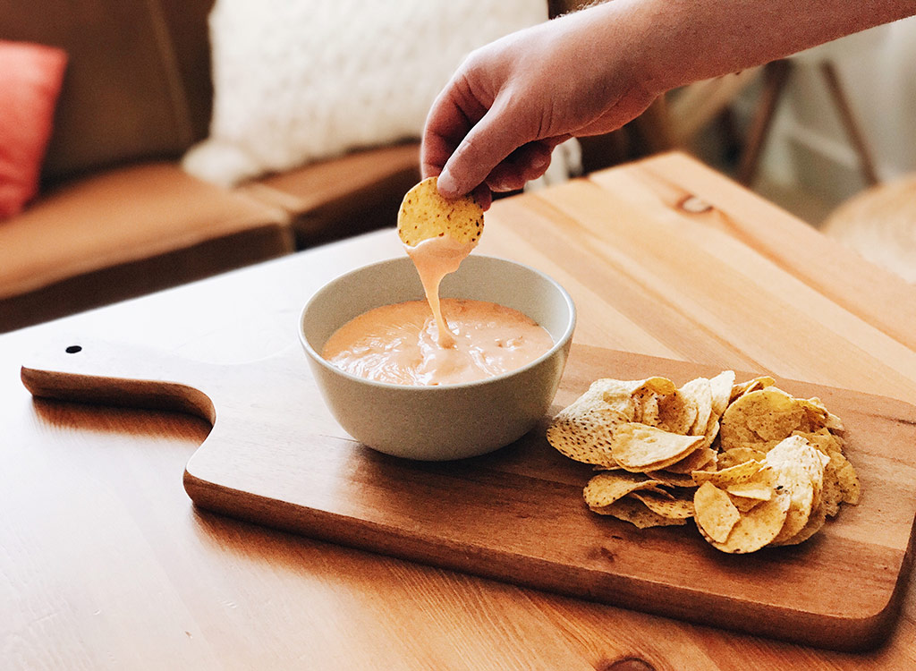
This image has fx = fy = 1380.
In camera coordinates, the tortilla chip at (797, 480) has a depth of 72.3 centimeters.
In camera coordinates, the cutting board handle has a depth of 87.6 centimeters.
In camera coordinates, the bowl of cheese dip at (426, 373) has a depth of 79.6 centimeters.
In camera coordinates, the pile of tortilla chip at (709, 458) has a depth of 74.9 centimeters.
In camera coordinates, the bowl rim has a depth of 73.9 centimeters.
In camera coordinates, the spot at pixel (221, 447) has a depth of 81.0 centimeters.
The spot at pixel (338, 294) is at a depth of 84.8 centimeters.
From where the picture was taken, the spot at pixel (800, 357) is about 90.3 centimeters away.
